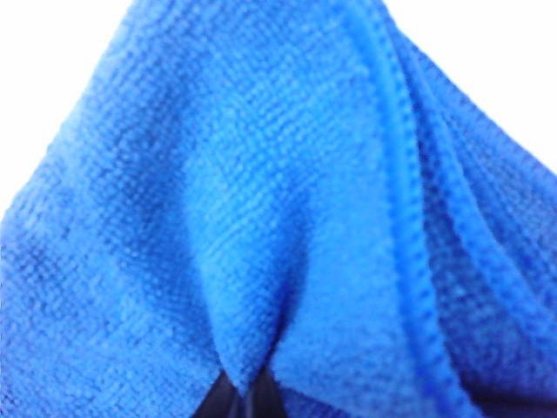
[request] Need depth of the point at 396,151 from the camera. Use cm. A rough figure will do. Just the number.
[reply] 8
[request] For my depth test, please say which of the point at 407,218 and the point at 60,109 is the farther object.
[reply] point at 60,109
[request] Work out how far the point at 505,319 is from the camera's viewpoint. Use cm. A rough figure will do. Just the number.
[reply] 9
